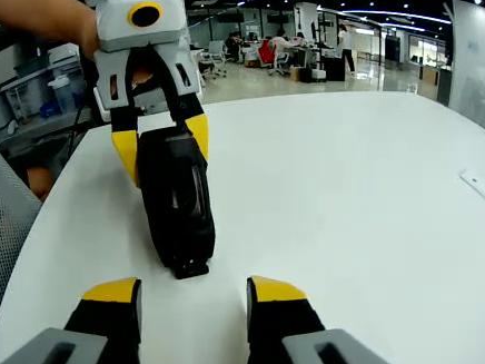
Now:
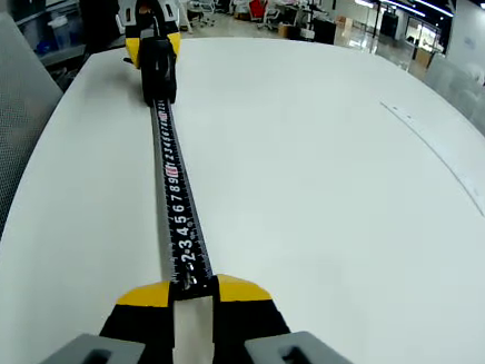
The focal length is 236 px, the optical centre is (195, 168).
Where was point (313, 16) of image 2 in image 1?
[321, 54]
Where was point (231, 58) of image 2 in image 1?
[274, 134]
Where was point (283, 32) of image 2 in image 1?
[295, 76]
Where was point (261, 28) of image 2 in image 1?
[273, 74]
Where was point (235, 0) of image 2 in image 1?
[243, 48]
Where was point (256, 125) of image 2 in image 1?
[353, 296]
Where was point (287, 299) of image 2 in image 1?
out of view
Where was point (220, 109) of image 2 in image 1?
[291, 267]
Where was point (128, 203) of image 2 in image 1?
out of view
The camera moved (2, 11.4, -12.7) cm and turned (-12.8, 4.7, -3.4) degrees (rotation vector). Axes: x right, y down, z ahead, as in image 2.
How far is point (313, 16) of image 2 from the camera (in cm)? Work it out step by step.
In image 1: (321, 54)
Lens distortion: too large to triangulate
Estimated depth ≈ 380.7 cm
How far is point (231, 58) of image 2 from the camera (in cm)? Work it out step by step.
In image 1: (274, 134)
Lens distortion: too large to triangulate
Estimated depth ≈ 46.2 cm
